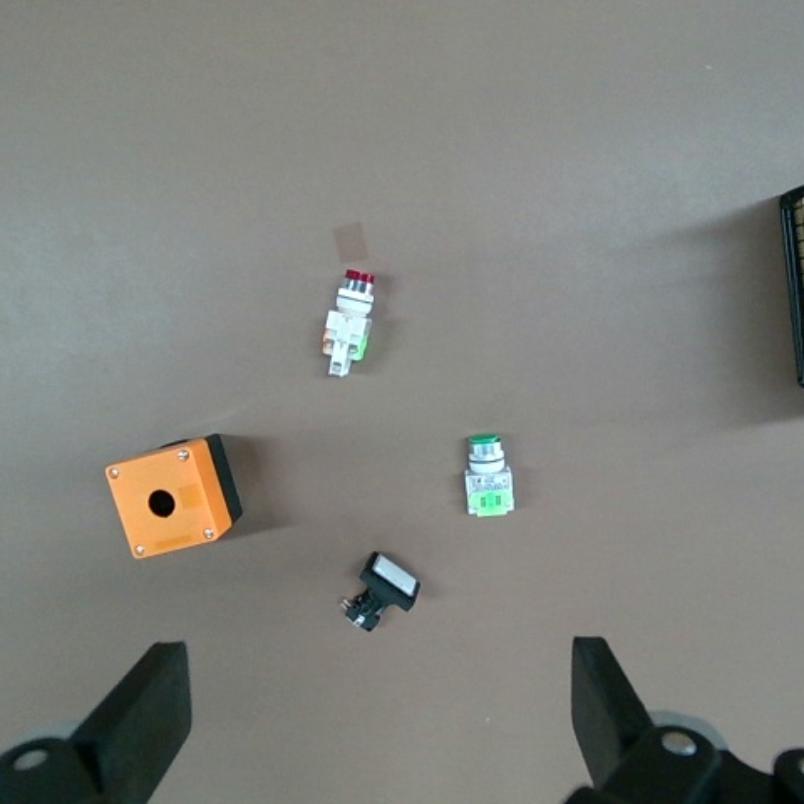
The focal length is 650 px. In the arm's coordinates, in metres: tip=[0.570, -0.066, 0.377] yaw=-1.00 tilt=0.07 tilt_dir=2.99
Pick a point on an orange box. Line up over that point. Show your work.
Orange box: pixel (176, 494)
Going straight down, the gripper lands at: (436, 417)
Gap right in the picture: about -0.197 m
Gap up in the picture: about -0.047 m
Picture right, in the arm's axes = (cos(yaw), sin(yaw)) = (cos(-1.00), sin(-1.00)) = (0.540, -0.841)
Picture up, in the arm's axes = (-sin(yaw), cos(yaw)) = (0.841, 0.540)
Move = gap right * picture right + gap up * picture up = -0.197 * (0.540, -0.841) + (-0.047) * (0.841, 0.540) = (-0.146, 0.140) m
Target = tip + move = (0.570, -0.066) + (-0.146, 0.140) = (0.424, 0.074) m
Distance to move = sqrt((-0.146)^2 + 0.140^2) = 0.202 m
Lined up before moving (within 0.02 m)? 0.202 >= 0.02, so no
